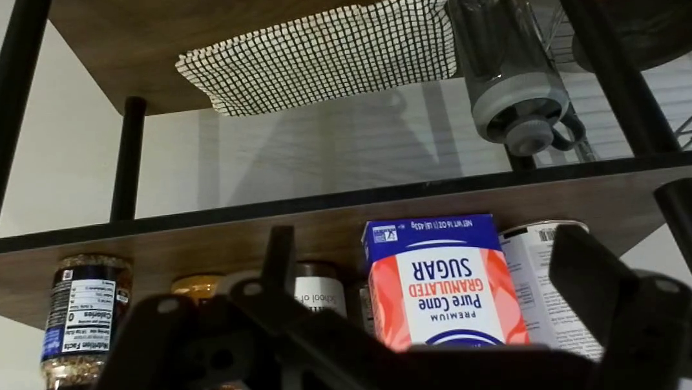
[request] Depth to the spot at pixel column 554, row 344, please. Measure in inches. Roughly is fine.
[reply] 13 in
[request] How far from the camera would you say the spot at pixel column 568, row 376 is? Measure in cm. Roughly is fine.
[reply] 9 cm
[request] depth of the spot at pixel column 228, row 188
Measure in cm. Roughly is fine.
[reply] 75 cm
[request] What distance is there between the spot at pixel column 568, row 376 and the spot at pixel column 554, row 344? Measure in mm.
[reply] 284 mm
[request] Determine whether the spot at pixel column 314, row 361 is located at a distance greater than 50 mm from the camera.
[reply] Yes
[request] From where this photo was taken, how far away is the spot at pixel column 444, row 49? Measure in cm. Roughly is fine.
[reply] 58 cm
